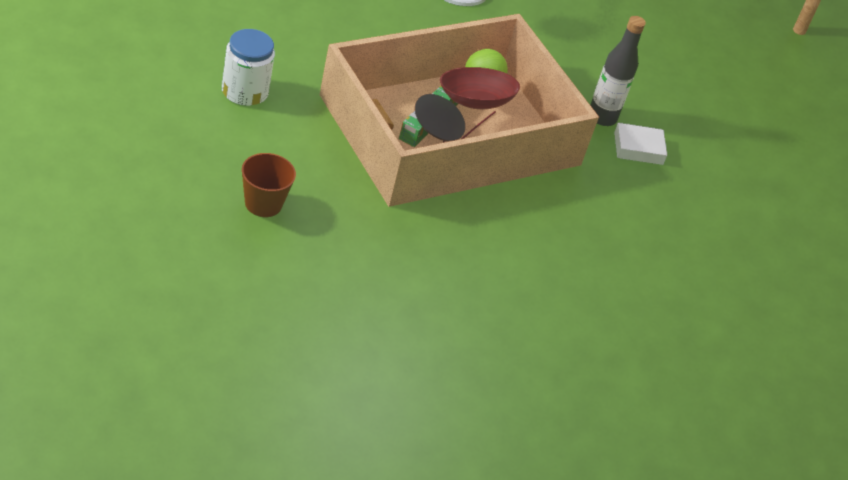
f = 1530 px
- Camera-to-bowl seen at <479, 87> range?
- 9.1 ft.
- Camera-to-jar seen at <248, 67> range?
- 8.8 ft.
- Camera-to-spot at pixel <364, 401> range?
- 7.7 ft.
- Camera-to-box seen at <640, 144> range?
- 9.4 ft.
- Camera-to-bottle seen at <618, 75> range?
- 9.3 ft.
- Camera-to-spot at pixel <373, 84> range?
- 9.3 ft.
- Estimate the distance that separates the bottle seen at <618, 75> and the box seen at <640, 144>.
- 0.4 ft.
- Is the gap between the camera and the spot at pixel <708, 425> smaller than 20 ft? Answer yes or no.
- Yes.
